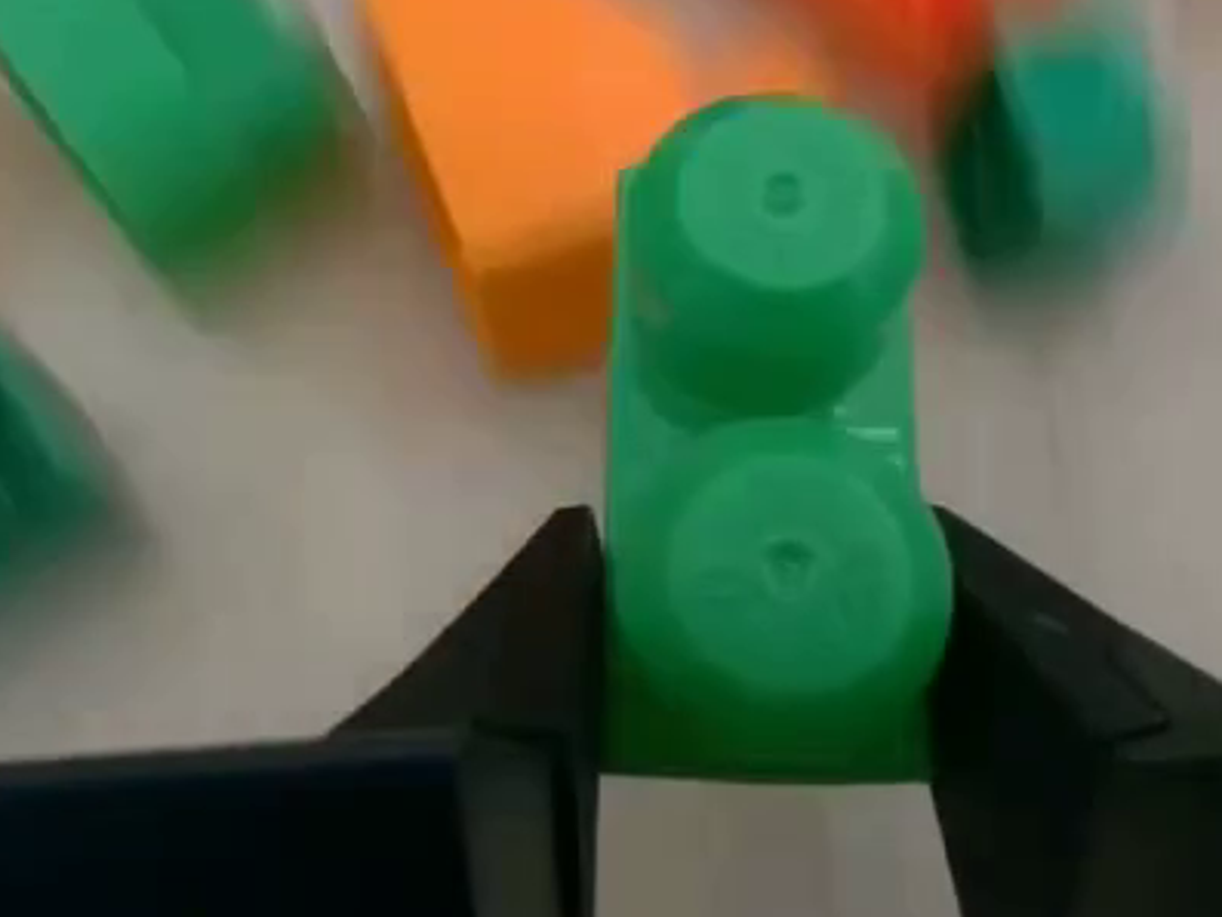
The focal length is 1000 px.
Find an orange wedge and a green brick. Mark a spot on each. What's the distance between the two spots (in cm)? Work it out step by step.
Orange wedge: at (530, 118), depth ≈ 13.6 cm
Green brick: at (774, 410), depth ≈ 9.5 cm
Difference across the image ≈ 4.8 cm
Depth difference = 13.6 − 9.5 = 4.1 cm
Straight-line distance = √(difference across the image² + depth difference²) = √(4.8² + 4.1²) = 6.3 cm
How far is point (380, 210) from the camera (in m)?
0.167
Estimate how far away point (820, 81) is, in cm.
17.5
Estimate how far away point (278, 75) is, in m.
0.144
